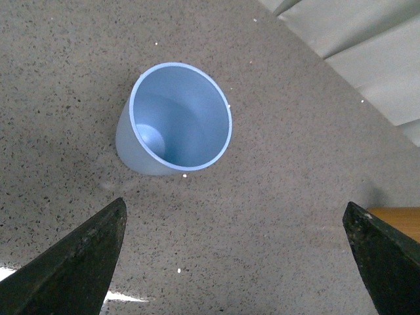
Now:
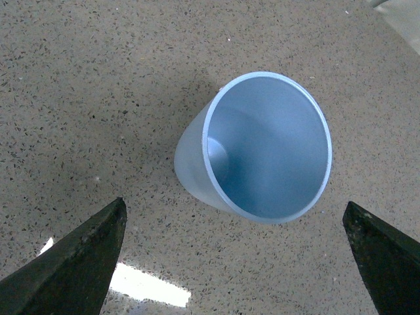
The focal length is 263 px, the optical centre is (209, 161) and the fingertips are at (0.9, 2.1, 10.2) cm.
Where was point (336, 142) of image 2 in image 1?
[255, 124]
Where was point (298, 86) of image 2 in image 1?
[201, 73]
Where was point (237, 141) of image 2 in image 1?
[167, 124]
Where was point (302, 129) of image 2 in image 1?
[211, 109]
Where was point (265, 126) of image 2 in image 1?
[186, 110]
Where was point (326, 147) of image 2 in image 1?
[228, 121]
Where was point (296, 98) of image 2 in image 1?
[202, 82]
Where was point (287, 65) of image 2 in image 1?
[208, 63]
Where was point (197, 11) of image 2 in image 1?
[125, 20]
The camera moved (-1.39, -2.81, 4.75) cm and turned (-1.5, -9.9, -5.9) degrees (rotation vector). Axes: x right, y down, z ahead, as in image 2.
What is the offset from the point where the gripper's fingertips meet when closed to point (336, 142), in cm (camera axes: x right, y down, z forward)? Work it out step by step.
In image 1: (255, 124)
Lens distortion: small
Corrected for the turn = (255, 124) rotated by (1.5, 9.9, 5.9) degrees = (308, 123)
Parallax in x = 308 − 336 = -28 px
Pixels from centre = 308 − 209 = 99 px
Depth = (focal length × move right − pixels from centre × move ahead) / parallax = (263 × (-1.39) − 99 × 4.75) / (-28) = (-365.57 − 470.25) / (-28) = -835.82 / (-28) = 29.9 cm
Right of the camera = (x − centre x) × depth / focal length = (336 − 209) × 29.9 / 263 = 14.4 cm
Down from the camera = (y − centre y) × depth / focal length = (142 − 161) × 29.9 / 263 = -2.2 cm
Offset = (right, down, depth) − fingertips = (14.4, -2.2, 29.9) − (0.9, 2.1, 10.2) = (13.5, -4.3, 19.7) cm
Would closing now pinch that exact spot? no
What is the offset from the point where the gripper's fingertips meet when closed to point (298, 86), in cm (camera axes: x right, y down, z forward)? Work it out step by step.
In image 1: (201, 73)
Lens distortion: small
Corrected for the turn = (201, 73) rotated by (1.5, 9.9, 5.9) degrees = (256, 66)
Parallax in x = 256 − 298 = -42 px
Pixels from centre = 256 − 209 = 47 px
Depth = (focal length × move right − pixels from centre × move ahead) / parallax = (263 × (-1.39) − 47 × 4.75) / (-42) = (-365.57 − 223.25) / (-42) = -588.82 / (-42) = 14.0 cm
Right of the camera = (x − centre x) × depth / focal length = (298 − 209) × 14.0 / 263 = 4.7 cm
Down from the camera = (y − centre y) × depth / focal length = (86 − 161) × 14.0 / 263 = -4.0 cm
Offset = (right, down, depth) − fingertips = (4.7, -4.0, 14.0) − (0.9, 2.1, 10.2) = (3.8, -6.1, 3.8) cm
Would closing now pinch that exact spot? no
